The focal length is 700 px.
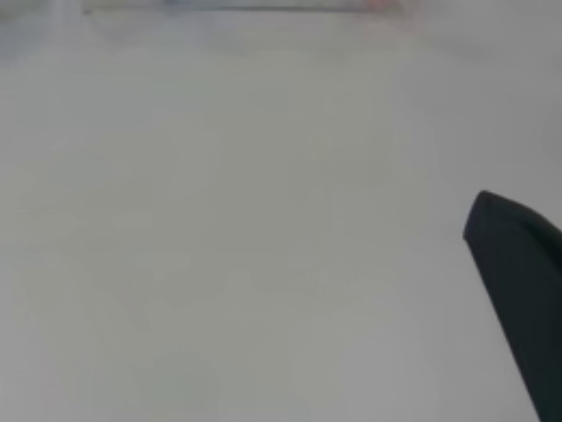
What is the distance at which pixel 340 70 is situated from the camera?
46.3 cm

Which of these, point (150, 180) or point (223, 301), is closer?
point (223, 301)

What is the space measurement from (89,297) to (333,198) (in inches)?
5.40

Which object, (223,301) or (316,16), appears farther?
(316,16)

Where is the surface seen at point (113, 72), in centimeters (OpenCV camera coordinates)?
(-10.5, -8.7, 42.8)

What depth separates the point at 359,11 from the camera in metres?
0.530

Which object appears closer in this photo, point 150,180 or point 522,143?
point 150,180

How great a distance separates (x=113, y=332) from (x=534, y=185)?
23.7 centimetres

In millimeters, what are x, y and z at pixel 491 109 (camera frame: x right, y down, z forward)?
(121, -60, 449)

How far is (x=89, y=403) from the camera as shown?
0.249m

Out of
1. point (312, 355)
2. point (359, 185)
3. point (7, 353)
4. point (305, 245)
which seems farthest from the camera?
point (359, 185)

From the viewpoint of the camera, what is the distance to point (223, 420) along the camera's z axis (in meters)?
0.254

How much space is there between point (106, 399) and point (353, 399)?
0.305 ft

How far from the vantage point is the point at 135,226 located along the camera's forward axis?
326 mm

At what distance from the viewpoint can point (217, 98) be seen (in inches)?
16.56

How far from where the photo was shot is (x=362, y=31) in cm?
51.0

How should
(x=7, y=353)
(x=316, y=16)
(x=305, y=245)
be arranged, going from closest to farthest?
(x=7, y=353) < (x=305, y=245) < (x=316, y=16)

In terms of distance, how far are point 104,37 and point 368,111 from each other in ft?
0.590

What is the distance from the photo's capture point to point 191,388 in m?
0.262

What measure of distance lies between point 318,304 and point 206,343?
0.177 ft

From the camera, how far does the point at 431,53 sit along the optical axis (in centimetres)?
49.5

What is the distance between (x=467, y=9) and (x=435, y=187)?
22.7 centimetres

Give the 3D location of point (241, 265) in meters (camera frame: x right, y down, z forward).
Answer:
(-0.019, 0.024, 0.317)
